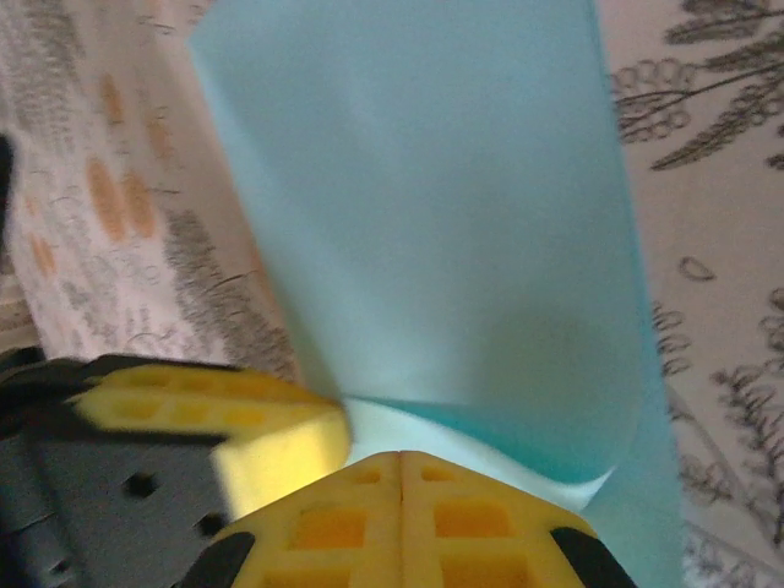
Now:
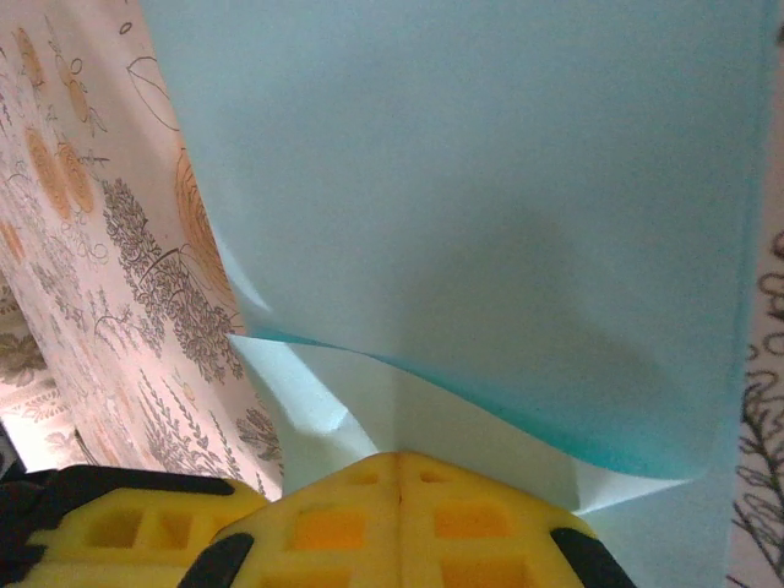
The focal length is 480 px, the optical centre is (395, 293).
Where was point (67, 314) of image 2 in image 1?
[96, 330]
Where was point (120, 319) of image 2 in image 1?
[161, 336]
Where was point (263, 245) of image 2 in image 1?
[339, 276]
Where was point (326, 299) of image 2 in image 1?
[395, 324]
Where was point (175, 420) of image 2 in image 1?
hidden
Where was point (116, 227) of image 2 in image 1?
[176, 252]
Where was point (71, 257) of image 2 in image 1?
[114, 277]
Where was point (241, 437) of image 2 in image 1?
hidden
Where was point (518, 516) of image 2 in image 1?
on the gripper
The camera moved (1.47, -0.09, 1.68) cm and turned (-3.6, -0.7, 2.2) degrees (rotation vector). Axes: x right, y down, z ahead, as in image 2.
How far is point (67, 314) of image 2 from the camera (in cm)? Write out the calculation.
Match in image 1: (96, 330)
Lens distortion: small
Without the rotation = (96, 330) rotated by (3.6, 0.7, -2.2) degrees = (106, 311)
Disparity in x = 106 - 67 = 39 px
Pixels from centre = 106 - 395 = -289 px
Depth = (focal length * move right - pixels from centre * move ahead) / disparity = (480 * 1.47 - (-289) * 1.68) / 39 = (705.6 - (-485.52)) / 39 = 1191.12 / 39 = 30.5 cm
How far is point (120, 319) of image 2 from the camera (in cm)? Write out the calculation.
Match in image 1: (161, 336)
Lens distortion: small
Without the rotation = (161, 336) rotated by (3.6, 0.7, -2.2) degrees = (170, 314)
Disparity in x = 170 - 120 = 50 px
Pixels from centre = 170 - 395 = -225 px
Depth = (focal length * move right - pixels from centre * move ahead) / disparity = (480 * 1.47 - (-225) * 1.68) / 50 = (705.6 - (-378)) / 50 = 1083.6 / 50 = 21.7 cm
